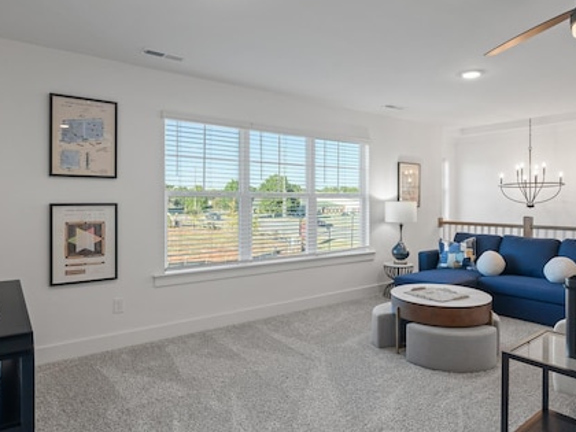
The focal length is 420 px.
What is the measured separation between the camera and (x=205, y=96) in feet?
13.2

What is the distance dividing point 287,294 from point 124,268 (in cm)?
179

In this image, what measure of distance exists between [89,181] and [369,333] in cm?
276

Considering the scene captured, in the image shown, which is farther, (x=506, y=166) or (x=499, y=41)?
(x=506, y=166)

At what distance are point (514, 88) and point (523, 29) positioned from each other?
63.9 inches

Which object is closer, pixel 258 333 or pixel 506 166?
pixel 258 333

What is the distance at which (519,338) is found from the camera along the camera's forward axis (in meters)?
3.80

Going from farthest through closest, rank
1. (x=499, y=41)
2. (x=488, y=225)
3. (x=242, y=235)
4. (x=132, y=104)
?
(x=488, y=225)
(x=242, y=235)
(x=132, y=104)
(x=499, y=41)

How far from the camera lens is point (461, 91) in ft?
14.2

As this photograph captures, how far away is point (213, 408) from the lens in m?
2.59

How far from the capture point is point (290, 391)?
2.79 metres

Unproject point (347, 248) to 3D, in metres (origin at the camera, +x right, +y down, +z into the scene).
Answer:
(0.76, 0.41, 5.31)

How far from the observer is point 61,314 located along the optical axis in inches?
133

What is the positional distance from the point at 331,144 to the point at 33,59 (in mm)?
3129

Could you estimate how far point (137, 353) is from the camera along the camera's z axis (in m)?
3.49

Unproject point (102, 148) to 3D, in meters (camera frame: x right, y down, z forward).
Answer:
(-1.52, -0.55, 3.47)

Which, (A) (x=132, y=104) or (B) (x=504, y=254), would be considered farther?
(B) (x=504, y=254)

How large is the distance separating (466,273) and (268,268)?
225 centimetres

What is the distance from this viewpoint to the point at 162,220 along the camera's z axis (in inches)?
151

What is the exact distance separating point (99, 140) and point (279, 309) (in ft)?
8.01

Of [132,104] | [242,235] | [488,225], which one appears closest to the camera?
[132,104]

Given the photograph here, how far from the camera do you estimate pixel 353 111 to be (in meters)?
5.28

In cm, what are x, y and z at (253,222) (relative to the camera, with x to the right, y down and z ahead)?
(-36, 7, 445)
